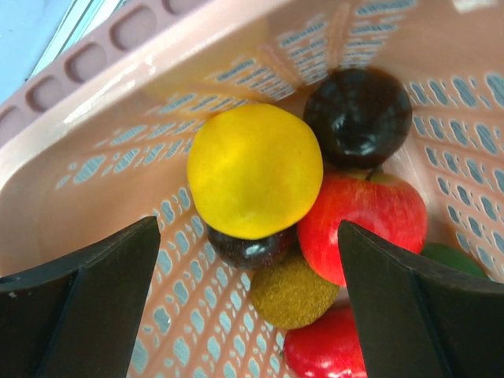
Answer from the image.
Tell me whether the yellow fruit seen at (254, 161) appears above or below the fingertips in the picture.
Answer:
above
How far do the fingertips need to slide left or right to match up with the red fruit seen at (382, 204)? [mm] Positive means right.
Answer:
72
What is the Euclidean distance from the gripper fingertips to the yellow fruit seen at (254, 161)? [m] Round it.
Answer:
0.03
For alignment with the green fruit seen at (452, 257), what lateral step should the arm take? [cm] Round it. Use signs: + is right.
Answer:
13
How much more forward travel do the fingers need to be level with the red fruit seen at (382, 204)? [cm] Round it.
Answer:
2
